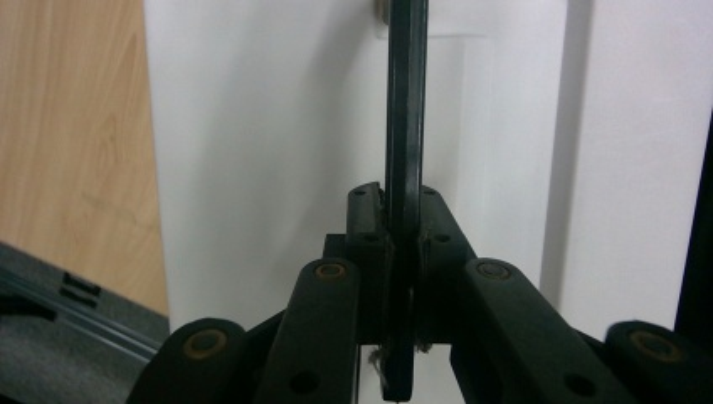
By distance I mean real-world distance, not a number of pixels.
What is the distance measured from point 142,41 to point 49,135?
129 millimetres

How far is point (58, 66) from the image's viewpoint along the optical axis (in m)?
0.321

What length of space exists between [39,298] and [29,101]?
114.1cm

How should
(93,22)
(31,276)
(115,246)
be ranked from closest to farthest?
(93,22)
(115,246)
(31,276)

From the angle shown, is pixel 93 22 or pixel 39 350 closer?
pixel 93 22

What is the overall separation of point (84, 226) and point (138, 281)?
0.074 m

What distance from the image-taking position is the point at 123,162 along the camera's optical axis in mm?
332

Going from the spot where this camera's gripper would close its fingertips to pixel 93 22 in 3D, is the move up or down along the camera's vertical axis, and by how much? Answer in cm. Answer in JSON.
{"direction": "up", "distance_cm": 16.0}

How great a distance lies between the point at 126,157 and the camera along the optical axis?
0.331 m

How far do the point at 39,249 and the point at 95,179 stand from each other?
10.1 centimetres

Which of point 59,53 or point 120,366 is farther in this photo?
point 120,366

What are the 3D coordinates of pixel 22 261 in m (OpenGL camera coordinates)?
(-1.028, -0.187, -1.119)

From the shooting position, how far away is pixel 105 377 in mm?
1168

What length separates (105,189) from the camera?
339 millimetres

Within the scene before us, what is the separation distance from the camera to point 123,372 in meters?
1.159

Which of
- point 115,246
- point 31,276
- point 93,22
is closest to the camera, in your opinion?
point 93,22

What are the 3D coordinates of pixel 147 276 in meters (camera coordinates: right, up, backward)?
(-0.203, -0.074, -0.353)

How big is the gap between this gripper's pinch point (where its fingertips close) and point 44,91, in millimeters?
376

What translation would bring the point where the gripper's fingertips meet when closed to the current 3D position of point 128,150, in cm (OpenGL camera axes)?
(-21.7, 5.3, -21.7)

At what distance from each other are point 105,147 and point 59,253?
0.123 meters

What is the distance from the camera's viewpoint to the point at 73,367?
1.171 metres

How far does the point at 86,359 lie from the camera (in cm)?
116.3

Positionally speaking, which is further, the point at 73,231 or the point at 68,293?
the point at 68,293

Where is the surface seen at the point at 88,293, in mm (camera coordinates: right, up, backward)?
(-834, -289, -1129)

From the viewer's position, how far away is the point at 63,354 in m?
1.167

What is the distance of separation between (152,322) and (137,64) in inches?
41.27
